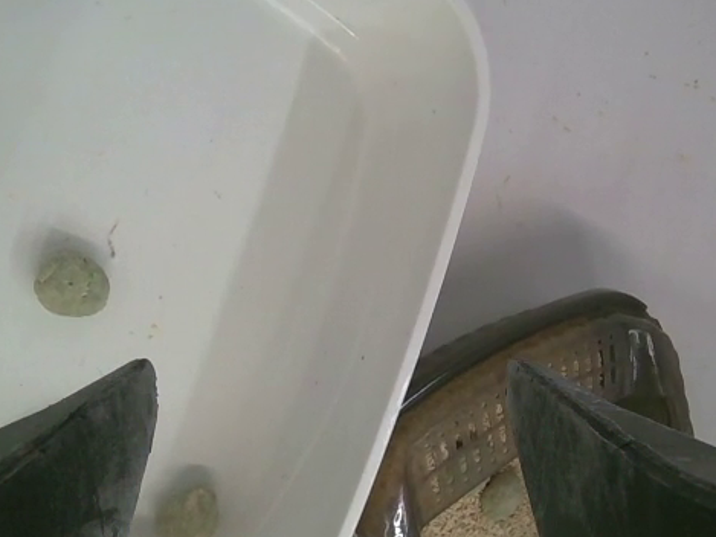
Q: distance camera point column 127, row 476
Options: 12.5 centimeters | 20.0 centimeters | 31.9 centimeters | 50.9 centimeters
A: 12.5 centimeters
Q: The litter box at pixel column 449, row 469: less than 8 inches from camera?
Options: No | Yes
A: No
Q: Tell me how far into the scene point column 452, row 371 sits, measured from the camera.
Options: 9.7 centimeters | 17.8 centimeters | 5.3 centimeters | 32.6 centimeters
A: 32.6 centimeters
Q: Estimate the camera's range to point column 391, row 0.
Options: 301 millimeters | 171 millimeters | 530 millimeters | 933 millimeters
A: 301 millimeters
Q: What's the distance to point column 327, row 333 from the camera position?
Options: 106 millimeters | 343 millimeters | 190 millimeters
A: 343 millimeters
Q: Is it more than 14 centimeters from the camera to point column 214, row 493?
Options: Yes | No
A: Yes
